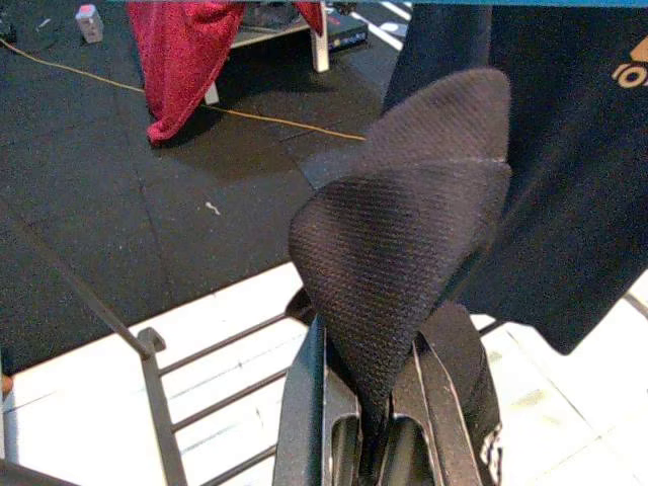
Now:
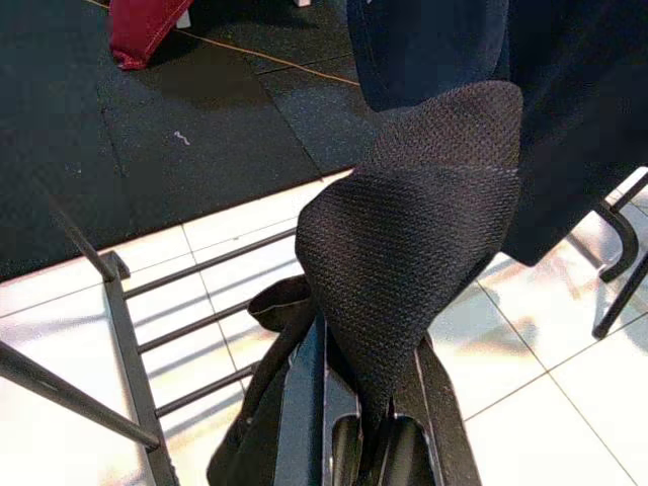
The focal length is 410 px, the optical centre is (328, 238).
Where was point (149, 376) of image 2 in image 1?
[182, 455]
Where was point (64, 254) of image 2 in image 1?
[105, 330]
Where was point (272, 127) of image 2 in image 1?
[297, 191]
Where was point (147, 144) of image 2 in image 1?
[180, 217]
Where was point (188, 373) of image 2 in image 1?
[222, 448]
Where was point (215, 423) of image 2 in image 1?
out of view
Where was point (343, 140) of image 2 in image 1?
hidden
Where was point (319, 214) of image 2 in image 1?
on the gripper
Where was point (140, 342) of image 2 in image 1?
[174, 421]
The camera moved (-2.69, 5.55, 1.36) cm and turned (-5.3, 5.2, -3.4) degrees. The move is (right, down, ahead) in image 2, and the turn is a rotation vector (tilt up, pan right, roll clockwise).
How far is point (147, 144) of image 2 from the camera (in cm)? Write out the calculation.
Same point in image 1: (180, 217)
Lens distortion: small
Without the rotation = (180, 217) rotated by (5.3, -5.2, 3.4) degrees = (137, 167)
Disparity in y = 167 - 144 = 23 px
Pixels from centre = 167 - 238 = -71 px
Depth = (focal length * move down - pixels from centre * move ahead) / disparity = (410 * 5.55 - (-71) * 1.36) / 23 = (2275.5 - (-96.56)) / 23 = 2372.06 / 23 = 103.1 cm
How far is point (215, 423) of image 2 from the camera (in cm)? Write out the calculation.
Same point in image 1: out of view, so can't triangulate
Estimated depth: about 67.0 cm
